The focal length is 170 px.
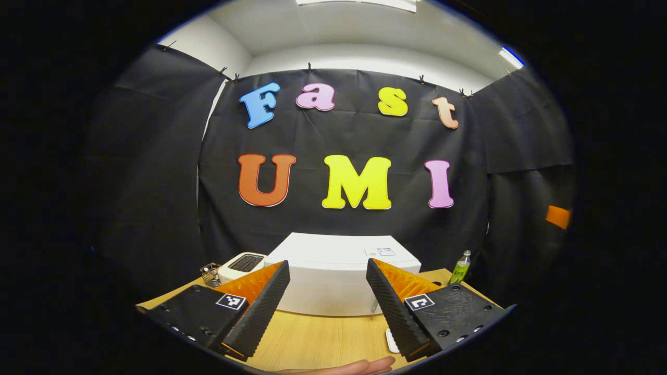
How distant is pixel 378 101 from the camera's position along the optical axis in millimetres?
781

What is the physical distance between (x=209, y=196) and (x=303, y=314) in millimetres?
747

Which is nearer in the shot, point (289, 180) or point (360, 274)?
point (360, 274)

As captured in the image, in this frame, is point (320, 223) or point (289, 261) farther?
point (320, 223)

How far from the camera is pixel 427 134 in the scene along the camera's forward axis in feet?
2.472

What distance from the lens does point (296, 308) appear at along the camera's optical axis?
341 mm

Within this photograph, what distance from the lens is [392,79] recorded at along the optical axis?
787mm

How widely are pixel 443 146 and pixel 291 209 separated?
0.890 meters

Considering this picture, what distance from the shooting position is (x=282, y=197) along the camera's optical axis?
0.751 meters

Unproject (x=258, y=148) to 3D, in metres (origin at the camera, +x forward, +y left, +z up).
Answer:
(0.766, 0.369, 0.238)

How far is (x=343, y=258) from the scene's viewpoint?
38.9 centimetres

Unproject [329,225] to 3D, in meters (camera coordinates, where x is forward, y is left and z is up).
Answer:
(0.756, 0.006, -0.189)

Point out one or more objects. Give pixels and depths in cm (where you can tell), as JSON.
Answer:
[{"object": "small wire basket", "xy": [210, 273]}, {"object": "white toaster", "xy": [241, 262], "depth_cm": 43.4}, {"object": "wooden table", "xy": [312, 338]}, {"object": "green bottle", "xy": [459, 267], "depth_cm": 40.3}, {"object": "white microwave", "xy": [328, 286], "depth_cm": 33.4}]

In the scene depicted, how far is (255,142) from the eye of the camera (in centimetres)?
76.6

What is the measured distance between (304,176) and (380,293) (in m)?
0.706

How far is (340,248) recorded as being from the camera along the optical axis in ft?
1.514

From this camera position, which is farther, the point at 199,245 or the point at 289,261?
the point at 199,245

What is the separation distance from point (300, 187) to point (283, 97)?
597 mm
